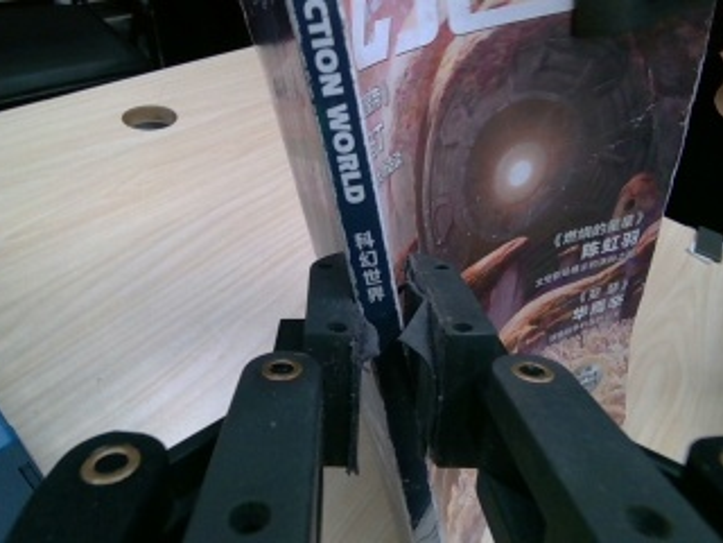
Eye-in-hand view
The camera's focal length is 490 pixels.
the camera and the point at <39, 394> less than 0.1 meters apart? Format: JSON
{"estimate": false}
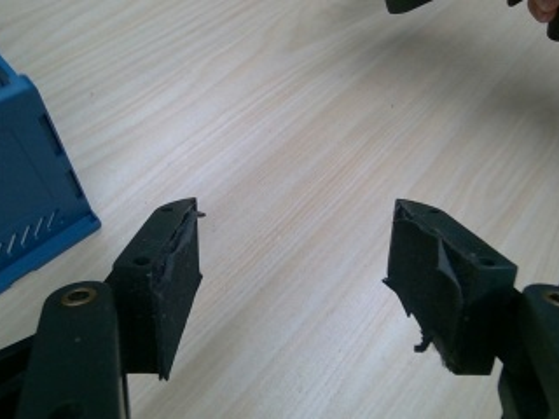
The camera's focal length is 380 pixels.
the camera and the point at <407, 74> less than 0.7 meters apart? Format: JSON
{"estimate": true}
